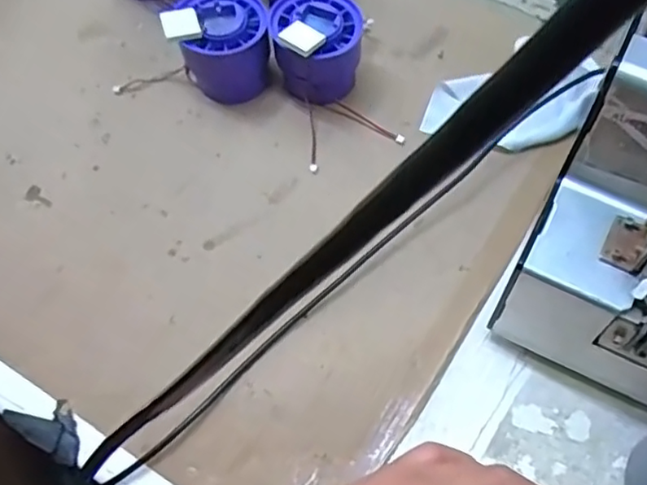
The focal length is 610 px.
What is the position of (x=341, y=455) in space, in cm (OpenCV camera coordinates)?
(0.9, 10.7, 29.9)

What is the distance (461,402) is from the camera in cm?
30.9

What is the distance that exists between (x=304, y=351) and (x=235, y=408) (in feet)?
0.148

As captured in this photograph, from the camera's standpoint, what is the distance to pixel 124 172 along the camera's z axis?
1.291ft

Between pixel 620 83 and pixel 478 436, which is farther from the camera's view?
pixel 478 436

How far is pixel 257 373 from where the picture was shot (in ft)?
1.045

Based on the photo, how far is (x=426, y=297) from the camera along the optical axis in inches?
13.23

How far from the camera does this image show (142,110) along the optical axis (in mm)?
420

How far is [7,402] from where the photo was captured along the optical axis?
0.322 metres

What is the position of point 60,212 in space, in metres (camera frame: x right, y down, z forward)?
(-0.154, -0.017, 0.381)

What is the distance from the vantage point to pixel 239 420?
0.308 metres

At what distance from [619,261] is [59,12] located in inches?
16.42

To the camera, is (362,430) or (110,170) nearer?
(362,430)

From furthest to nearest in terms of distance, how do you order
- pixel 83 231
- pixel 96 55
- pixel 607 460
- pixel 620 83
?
pixel 96 55, pixel 83 231, pixel 607 460, pixel 620 83

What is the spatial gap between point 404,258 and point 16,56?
0.996 feet

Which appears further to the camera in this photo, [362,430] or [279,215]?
[279,215]

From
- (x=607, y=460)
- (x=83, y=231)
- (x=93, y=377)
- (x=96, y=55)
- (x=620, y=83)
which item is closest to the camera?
(x=620, y=83)

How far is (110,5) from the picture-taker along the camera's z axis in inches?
18.29

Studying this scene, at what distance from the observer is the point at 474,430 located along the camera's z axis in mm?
302

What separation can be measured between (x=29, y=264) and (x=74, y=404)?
3.55 inches

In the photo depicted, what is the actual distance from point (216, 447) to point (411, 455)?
0.097 metres

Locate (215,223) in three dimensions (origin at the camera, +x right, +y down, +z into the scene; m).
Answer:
(-0.063, -0.011, 0.372)
